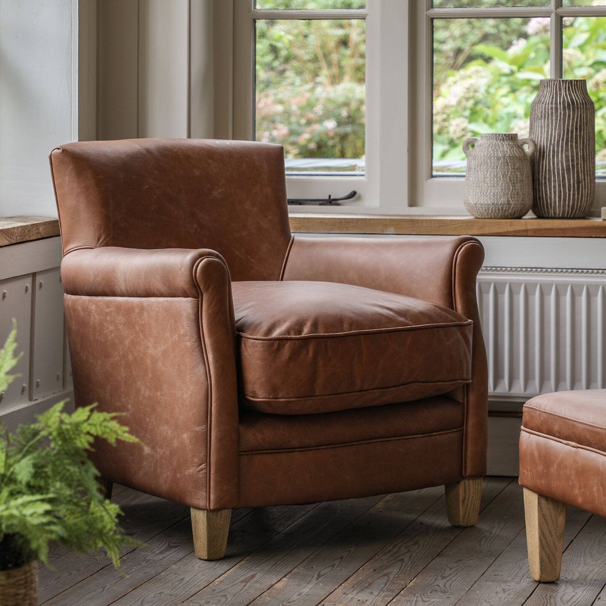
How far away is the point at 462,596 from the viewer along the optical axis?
318 centimetres

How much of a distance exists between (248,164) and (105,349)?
3.64 feet

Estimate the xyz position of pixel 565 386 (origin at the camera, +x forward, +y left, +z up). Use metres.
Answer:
(4.82, -0.77, -0.24)

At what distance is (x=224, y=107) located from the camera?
18.5 feet

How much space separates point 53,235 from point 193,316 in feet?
4.71

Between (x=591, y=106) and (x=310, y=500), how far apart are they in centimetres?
196

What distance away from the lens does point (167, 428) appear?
11.1 feet

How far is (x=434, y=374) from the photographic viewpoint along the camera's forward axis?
11.7 feet

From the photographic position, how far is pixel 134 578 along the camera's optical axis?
3.30 meters

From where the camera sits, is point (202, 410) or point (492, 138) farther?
point (492, 138)

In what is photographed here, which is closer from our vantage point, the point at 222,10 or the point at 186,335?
the point at 186,335

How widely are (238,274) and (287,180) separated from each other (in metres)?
1.23

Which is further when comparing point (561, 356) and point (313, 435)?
point (561, 356)

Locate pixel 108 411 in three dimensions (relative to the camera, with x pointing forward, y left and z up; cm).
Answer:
(367, 43, -24)

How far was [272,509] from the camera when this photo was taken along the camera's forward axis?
165 inches

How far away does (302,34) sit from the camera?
221 inches

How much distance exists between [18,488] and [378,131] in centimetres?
404

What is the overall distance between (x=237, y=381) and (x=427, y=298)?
707mm

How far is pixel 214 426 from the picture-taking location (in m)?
3.28

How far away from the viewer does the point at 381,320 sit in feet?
11.3

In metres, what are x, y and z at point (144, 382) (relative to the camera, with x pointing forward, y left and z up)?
(3.46, 0.33, -0.17)
